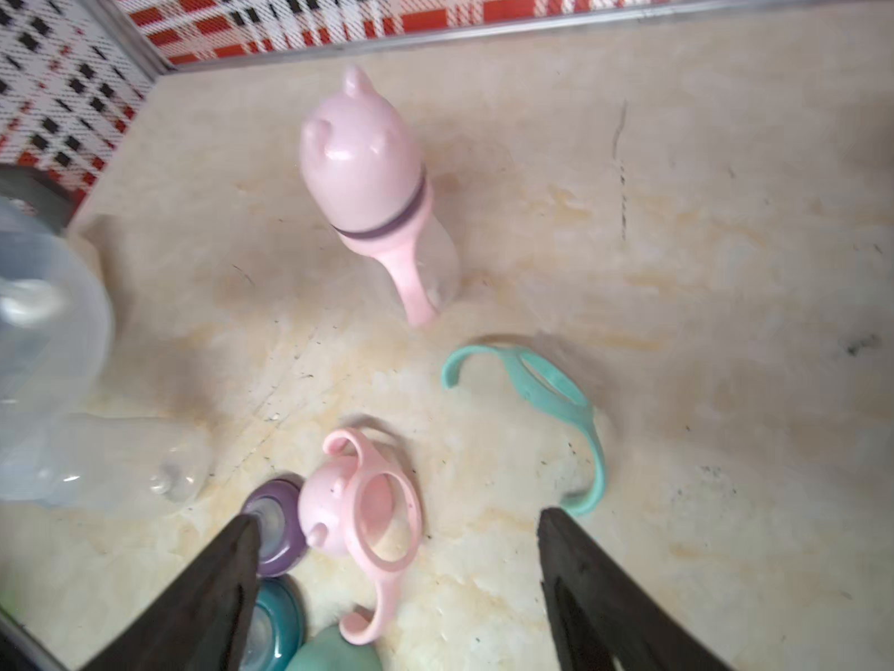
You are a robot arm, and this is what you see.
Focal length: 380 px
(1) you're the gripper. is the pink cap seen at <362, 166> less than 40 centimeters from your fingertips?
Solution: yes
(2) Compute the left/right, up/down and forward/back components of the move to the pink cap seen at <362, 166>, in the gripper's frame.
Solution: left: 1.8 centimeters / up: 7.2 centimeters / forward: 14.8 centimeters
